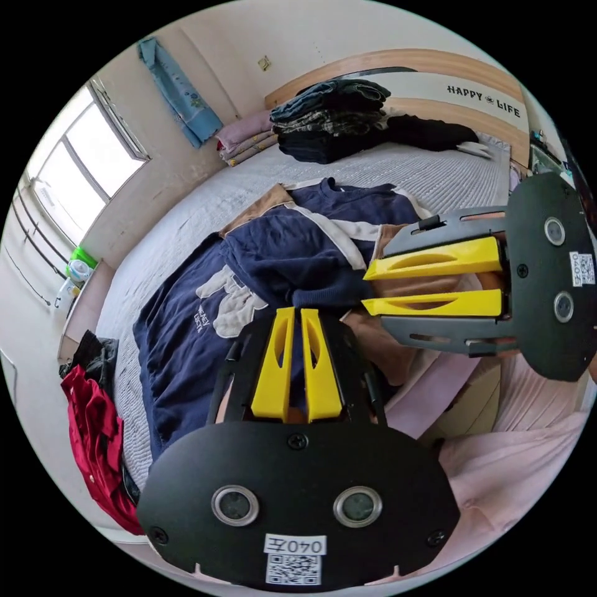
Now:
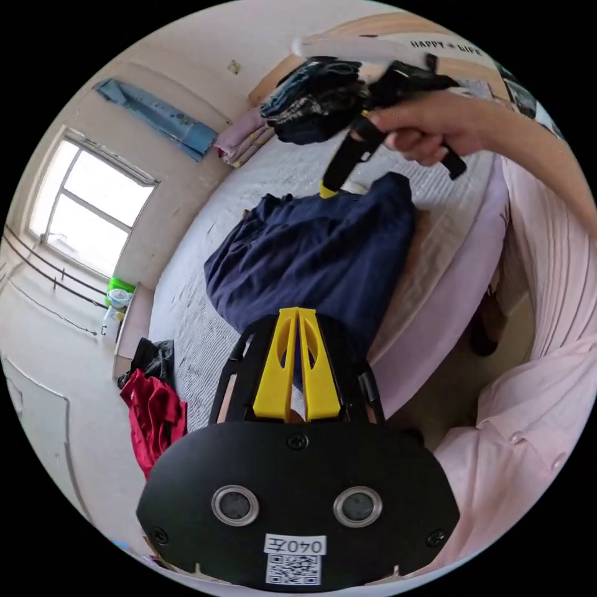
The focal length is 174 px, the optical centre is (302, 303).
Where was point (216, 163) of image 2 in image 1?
[212, 156]
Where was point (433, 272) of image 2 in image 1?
[417, 362]
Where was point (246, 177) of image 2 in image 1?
[235, 179]
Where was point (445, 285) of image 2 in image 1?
[427, 379]
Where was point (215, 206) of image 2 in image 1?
[196, 201]
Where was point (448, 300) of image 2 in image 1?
[425, 396]
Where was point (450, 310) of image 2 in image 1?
[425, 407]
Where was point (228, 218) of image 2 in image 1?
[203, 218]
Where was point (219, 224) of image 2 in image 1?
[192, 223]
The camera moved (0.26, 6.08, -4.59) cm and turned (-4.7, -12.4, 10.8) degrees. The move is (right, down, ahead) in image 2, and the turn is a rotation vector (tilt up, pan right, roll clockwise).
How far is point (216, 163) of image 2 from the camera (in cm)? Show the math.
Match in image 1: (212, 156)
Lens distortion: too large to triangulate
Depth by eye: about 141.8 cm
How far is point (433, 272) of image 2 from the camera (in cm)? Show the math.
Match in image 1: (417, 362)
Lens distortion: too large to triangulate
Depth by eye: about 17.1 cm
